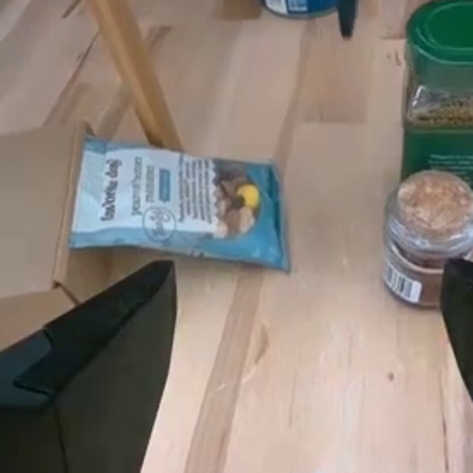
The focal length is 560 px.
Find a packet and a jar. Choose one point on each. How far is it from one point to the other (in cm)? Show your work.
Packet: pixel (170, 201), depth ≈ 26.6 cm
Jar: pixel (434, 206), depth ≈ 22.0 cm
Gap across the image ≈ 11.1 cm
Depth gap = 26.6 − 22.0 = 4.6 cm
Total distance = √(gap across the image² + depth gap²) = √(11.1² + 4.6²) = 12.0 cm
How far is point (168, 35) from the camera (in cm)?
43.9
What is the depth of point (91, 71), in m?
0.426
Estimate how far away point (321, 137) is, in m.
0.339
